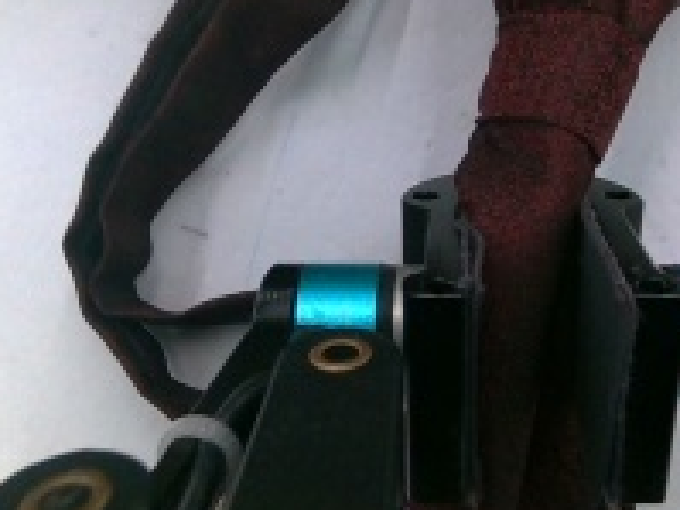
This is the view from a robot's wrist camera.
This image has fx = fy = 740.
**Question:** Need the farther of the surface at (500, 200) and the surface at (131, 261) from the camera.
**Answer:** the surface at (131, 261)

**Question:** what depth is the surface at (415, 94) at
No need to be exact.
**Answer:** 13 centimeters

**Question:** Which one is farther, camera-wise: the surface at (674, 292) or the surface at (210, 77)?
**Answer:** the surface at (210, 77)

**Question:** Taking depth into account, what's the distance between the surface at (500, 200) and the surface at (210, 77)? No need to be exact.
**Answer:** 7 centimeters

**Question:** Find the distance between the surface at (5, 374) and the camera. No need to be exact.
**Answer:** 15 centimeters

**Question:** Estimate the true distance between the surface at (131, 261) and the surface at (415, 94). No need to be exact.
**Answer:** 6 centimeters

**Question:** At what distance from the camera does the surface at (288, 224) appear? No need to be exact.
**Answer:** 14 centimeters

